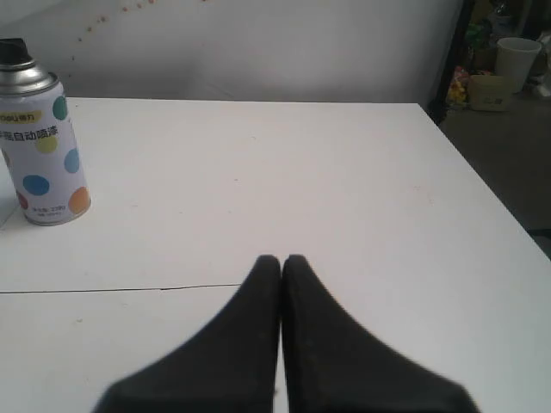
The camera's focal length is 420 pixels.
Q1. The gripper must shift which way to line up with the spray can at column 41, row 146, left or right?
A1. left

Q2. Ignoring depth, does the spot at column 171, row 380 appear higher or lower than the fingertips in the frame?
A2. lower

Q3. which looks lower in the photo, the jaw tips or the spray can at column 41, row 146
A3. the jaw tips

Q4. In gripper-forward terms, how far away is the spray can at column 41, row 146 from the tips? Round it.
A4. approx. 25 centimetres

